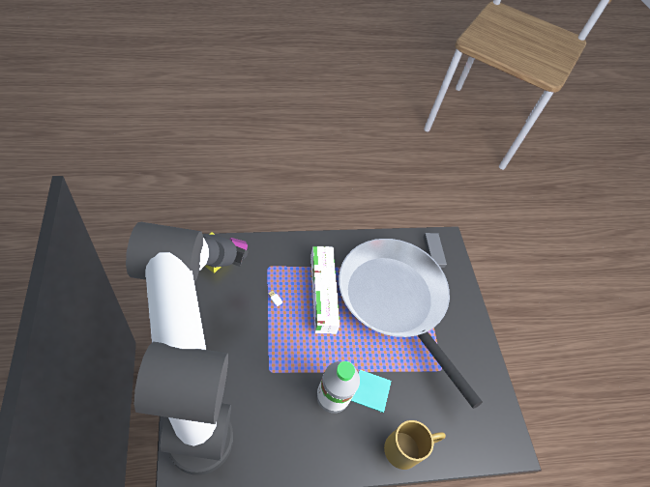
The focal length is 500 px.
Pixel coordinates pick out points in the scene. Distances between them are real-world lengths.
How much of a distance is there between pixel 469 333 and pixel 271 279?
0.442m

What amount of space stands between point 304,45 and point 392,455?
7.392 ft

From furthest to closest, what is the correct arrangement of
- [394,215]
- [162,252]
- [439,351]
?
[394,215]
[439,351]
[162,252]

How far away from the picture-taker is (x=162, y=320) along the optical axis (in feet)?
2.147

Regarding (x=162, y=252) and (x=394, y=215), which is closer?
(x=162, y=252)

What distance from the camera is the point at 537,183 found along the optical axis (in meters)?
2.296

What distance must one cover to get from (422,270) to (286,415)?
44.7 centimetres

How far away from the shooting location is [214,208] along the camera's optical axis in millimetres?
1971

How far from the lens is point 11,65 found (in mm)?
2265

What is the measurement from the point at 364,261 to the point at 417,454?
0.418 m

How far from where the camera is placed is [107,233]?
6.028 feet

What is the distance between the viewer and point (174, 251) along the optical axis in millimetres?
735

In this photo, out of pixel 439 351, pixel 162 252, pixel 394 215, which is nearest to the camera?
pixel 162 252

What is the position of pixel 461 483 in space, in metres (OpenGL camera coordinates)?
(0.409, -0.721, -1.533)

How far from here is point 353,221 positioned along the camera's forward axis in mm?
2030

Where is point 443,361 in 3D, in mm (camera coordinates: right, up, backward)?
(229, -230, -990)

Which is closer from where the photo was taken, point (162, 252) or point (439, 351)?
point (162, 252)

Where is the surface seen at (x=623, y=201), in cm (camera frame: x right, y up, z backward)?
(131.5, 18.6, -230.4)

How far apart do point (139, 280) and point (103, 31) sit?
1495 millimetres

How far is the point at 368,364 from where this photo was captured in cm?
102.3

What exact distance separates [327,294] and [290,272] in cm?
11.3

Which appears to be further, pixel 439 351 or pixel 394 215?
pixel 394 215

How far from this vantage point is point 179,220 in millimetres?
1914
